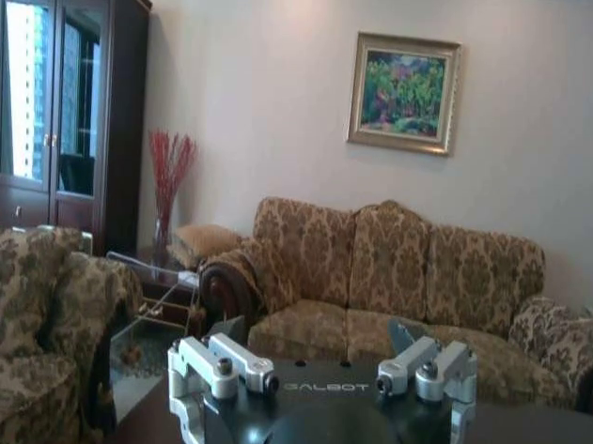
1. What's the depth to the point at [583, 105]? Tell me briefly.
The point at [583, 105] sits 2.13 m from the camera.
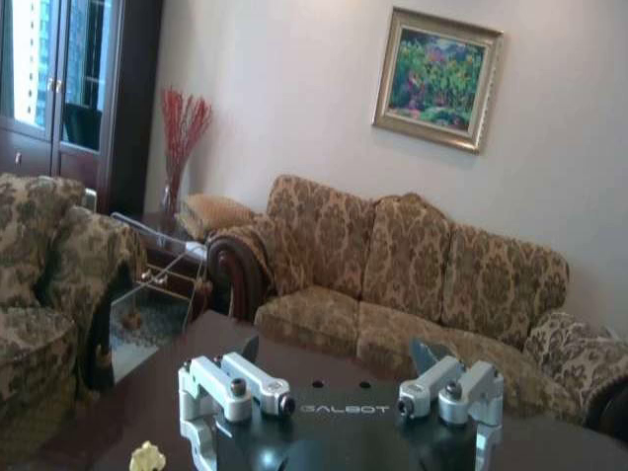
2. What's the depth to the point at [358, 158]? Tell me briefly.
The point at [358, 158] sits 2.40 m from the camera.
